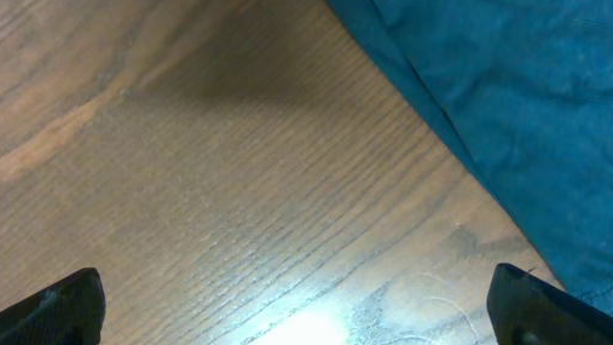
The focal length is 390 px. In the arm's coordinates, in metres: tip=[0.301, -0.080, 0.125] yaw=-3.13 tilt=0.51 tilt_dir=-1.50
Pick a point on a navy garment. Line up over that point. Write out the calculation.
Navy garment: pixel (520, 33)
Going straight down, the gripper lands at: (300, 234)
Error right in the image ≈ 0.129 m
Error up in the image ≈ 0.119 m
Image right, in the arm's axes = (cos(yaw), sin(yaw)) = (cos(-3.13), sin(-3.13)) = (-1.000, -0.012)
Image up, in the arm's axes = (-sin(yaw), cos(yaw)) = (0.012, -1.000)
Move = error right × image right + error up × image up = 0.129 × (-1.000, -0.012) + 0.119 × (0.012, -1.000) = (-0.128, -0.121) m
New position = tip + move = (0.301, -0.080) + (-0.128, -0.121) = (0.173, -0.201) m
Length of the move = √((-0.128)² + (-0.121)²) = 0.176 m
Lined up before the move (within 0.02 m)? 0.176 ≥ 0.02, so no
